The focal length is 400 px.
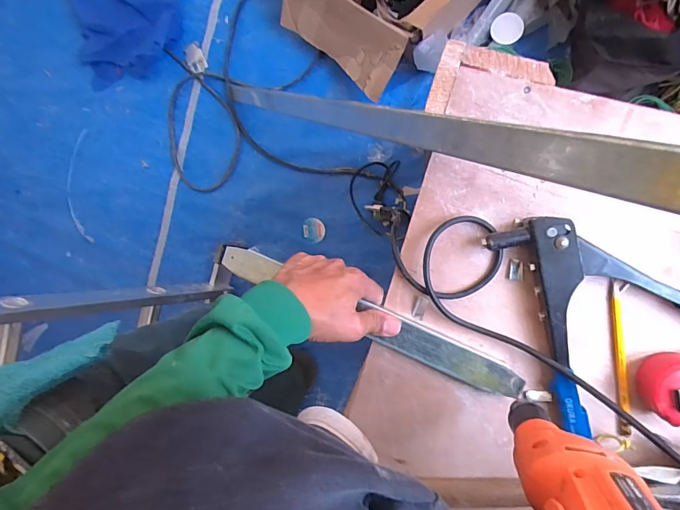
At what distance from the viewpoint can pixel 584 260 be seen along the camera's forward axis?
15.29 inches

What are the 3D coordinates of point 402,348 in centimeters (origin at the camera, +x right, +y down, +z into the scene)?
(7.0, 10.4, 44.9)

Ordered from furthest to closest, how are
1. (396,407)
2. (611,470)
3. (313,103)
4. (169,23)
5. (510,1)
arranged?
(169,23) → (510,1) → (313,103) → (396,407) → (611,470)

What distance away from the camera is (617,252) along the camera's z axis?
1.323ft

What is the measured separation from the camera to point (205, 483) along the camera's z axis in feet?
0.417

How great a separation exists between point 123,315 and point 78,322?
150 mm

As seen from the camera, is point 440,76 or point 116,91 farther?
point 116,91

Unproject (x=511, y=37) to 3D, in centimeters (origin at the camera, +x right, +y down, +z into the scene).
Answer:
(38.1, -48.2, 89.7)

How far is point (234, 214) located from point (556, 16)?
2.941 ft

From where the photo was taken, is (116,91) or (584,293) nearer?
(584,293)

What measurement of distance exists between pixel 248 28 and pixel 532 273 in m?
0.957

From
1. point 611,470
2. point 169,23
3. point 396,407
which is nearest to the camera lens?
point 611,470

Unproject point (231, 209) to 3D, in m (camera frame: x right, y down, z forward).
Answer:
(-0.304, -0.127, 1.126)

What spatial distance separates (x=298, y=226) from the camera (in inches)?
43.47

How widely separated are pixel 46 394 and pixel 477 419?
449 millimetres

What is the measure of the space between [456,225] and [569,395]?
0.204m

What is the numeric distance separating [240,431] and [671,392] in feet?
1.359

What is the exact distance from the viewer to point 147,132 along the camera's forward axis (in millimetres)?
1129

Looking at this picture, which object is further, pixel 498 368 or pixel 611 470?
pixel 498 368

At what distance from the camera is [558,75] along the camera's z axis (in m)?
0.936

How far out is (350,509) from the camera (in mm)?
170

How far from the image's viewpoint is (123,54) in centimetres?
106.9

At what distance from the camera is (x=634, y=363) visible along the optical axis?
1.346 feet
